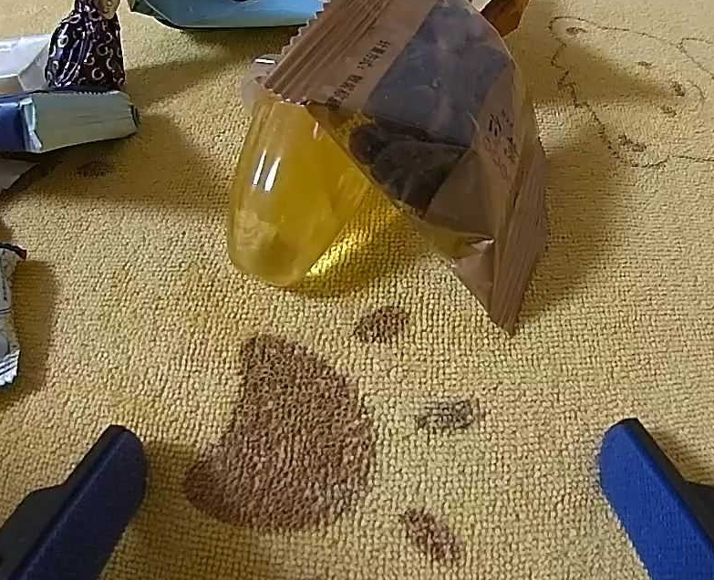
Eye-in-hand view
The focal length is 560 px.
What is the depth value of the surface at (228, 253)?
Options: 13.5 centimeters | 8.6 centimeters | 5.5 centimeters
13.5 centimeters
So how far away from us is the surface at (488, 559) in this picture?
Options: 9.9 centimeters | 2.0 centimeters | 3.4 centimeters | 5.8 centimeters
9.9 centimeters
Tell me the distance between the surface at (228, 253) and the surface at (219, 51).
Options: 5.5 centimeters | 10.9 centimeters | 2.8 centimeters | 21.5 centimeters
10.9 centimeters
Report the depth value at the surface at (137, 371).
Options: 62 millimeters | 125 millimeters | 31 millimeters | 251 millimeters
125 millimeters
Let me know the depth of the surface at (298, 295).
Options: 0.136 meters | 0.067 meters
0.136 meters
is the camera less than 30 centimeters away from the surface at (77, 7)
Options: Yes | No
Yes
